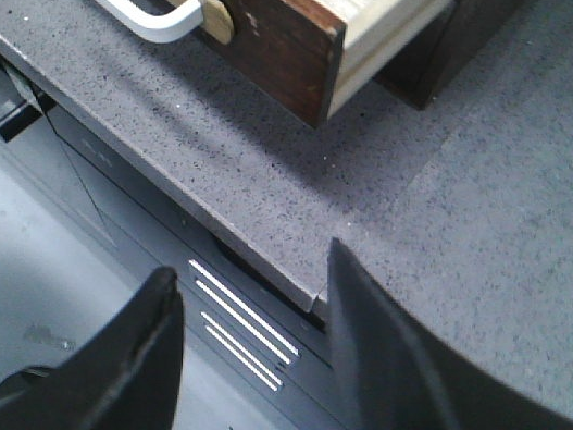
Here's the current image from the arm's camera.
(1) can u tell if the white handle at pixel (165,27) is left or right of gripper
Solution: I'd say left.
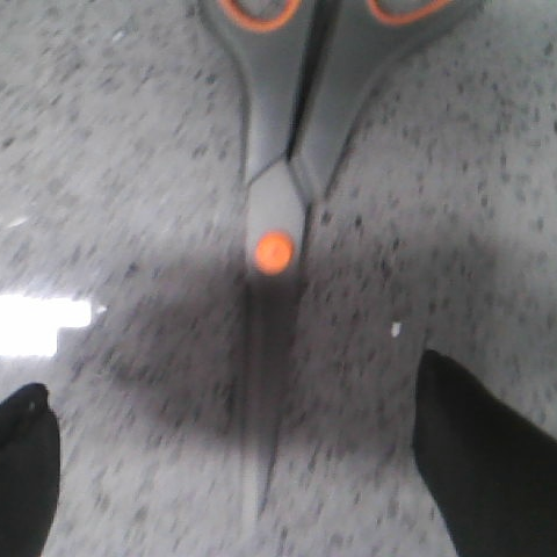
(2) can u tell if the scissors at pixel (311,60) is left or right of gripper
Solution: I'd say right.
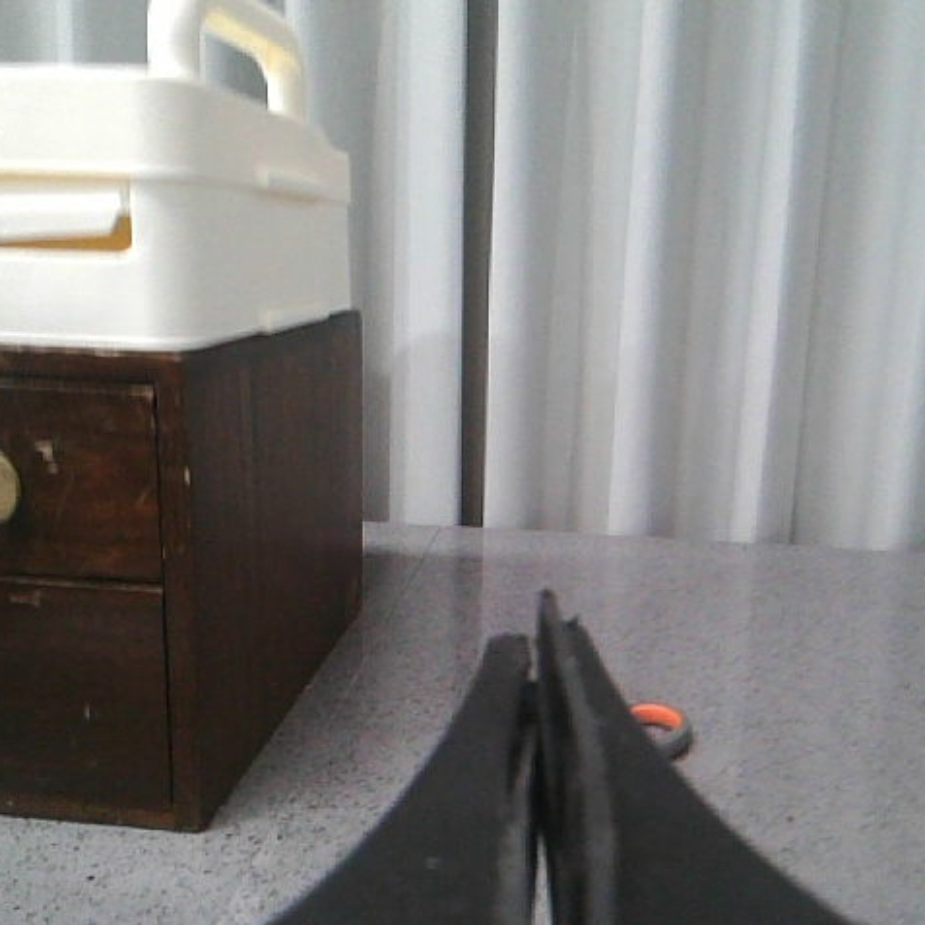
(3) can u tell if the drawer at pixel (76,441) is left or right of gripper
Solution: I'd say left.
